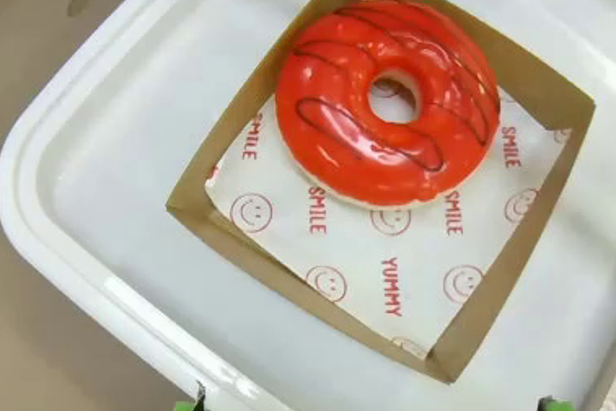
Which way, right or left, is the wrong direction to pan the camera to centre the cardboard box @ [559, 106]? Left
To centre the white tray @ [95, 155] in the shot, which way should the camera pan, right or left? Left
